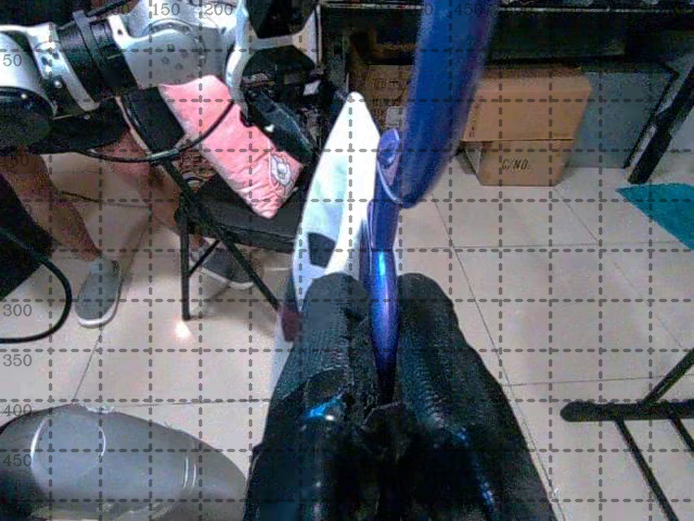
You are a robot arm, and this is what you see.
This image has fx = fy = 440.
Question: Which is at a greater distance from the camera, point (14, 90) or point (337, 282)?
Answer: point (14, 90)

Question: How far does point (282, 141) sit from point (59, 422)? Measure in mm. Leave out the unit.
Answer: 271

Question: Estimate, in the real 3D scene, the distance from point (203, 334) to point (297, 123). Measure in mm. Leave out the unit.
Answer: 977

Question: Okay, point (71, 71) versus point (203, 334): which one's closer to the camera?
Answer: point (71, 71)

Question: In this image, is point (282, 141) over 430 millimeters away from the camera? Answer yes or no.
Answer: no

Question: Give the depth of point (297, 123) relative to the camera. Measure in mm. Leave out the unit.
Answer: 317

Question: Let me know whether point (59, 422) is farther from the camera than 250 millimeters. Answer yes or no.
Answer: yes

